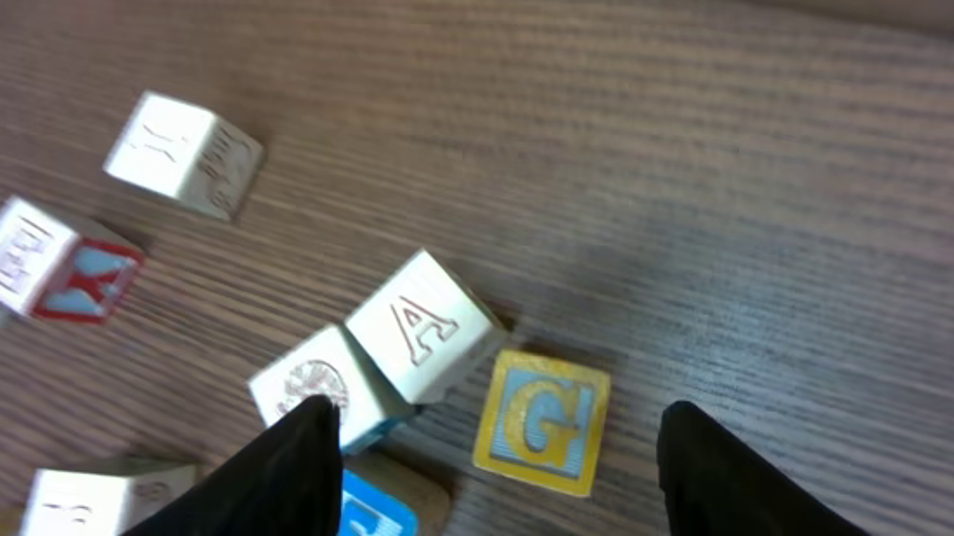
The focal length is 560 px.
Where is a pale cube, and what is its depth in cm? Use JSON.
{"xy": [328, 369], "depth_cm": 15.1}
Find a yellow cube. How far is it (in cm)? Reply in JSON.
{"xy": [539, 441], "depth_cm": 13.6}
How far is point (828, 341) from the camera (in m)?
0.16
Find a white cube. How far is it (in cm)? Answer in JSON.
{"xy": [184, 156], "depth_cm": 18.0}
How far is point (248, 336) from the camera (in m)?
0.19
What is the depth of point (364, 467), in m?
0.15
